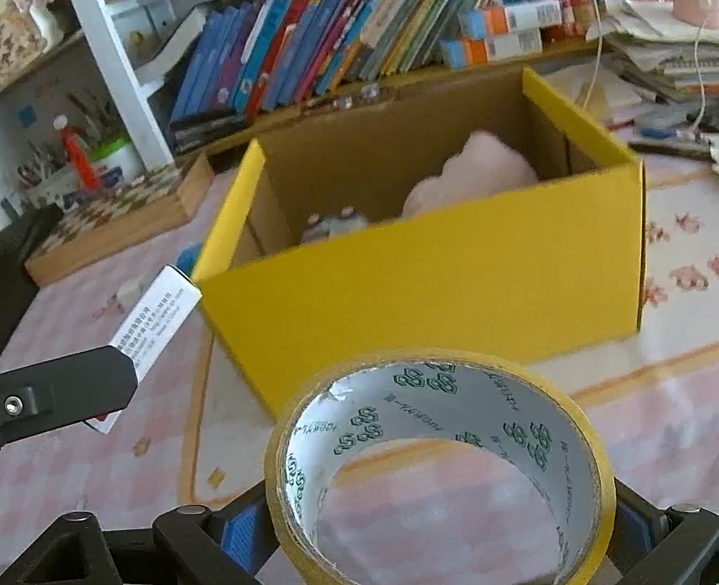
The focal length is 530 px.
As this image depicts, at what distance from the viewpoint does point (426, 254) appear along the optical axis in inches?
10.00

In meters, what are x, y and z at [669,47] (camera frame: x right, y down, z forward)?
(0.357, -0.312, 0.512)

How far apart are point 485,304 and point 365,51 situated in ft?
2.018

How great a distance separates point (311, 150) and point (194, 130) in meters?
0.426

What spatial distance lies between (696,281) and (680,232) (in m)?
0.060

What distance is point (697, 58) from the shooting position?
499 millimetres

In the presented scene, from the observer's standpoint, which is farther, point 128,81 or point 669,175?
point 128,81

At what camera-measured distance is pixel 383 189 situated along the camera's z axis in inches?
17.91

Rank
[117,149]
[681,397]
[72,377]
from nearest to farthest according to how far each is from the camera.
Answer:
[72,377]
[681,397]
[117,149]

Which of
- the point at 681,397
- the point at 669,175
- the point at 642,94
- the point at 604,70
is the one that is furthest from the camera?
the point at 604,70

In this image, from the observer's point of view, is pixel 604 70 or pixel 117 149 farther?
pixel 117 149

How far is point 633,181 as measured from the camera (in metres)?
0.231

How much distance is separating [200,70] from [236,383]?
1.926ft

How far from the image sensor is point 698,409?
0.239 metres

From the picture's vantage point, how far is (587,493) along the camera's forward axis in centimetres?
10.8

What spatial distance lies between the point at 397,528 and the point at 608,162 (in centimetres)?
23.3

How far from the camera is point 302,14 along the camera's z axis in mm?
716

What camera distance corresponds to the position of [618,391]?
0.874 ft

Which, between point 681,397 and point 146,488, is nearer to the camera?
point 681,397

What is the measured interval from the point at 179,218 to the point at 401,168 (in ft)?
1.091

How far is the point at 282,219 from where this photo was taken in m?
0.455

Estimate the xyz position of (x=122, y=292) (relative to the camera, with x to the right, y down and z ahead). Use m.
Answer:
(-0.245, -0.005, 0.507)

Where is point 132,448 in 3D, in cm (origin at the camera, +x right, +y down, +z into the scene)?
(-17.3, 11.0, 35.8)
